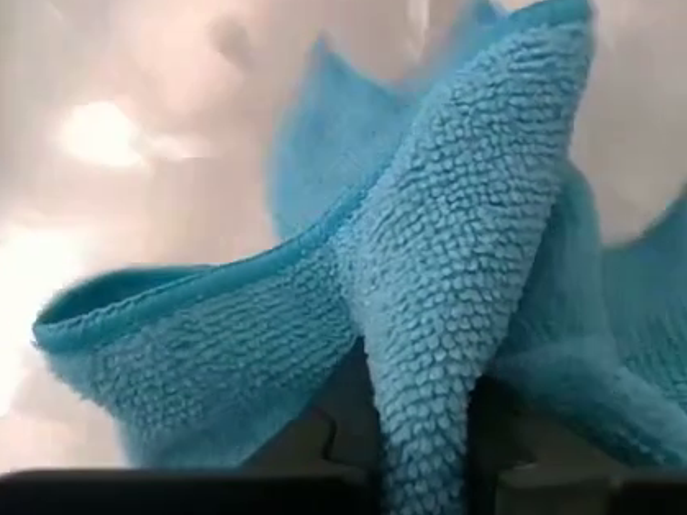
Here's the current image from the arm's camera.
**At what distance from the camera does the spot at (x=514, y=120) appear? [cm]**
9.1 cm

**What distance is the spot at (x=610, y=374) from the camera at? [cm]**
9.6 cm

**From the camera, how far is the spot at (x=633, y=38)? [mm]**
176 mm

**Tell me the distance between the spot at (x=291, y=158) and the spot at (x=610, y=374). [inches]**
5.1 in

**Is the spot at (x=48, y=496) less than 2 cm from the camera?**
no

